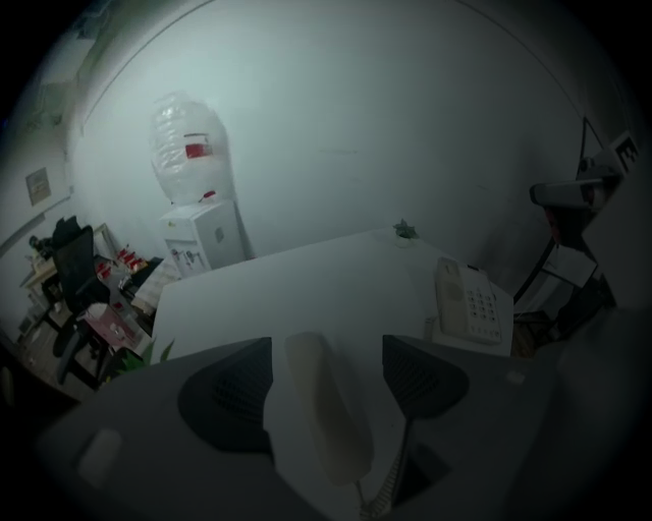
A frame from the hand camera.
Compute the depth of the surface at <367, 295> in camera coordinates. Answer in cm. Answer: 32.3 centimetres
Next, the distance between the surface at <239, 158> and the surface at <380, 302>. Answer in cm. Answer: 80.0 centimetres
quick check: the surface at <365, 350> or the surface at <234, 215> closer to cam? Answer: The surface at <365, 350>
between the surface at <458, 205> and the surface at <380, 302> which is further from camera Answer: The surface at <458, 205>
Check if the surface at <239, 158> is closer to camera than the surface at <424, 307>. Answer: No
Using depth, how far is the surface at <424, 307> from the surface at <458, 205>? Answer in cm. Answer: 65.2 centimetres
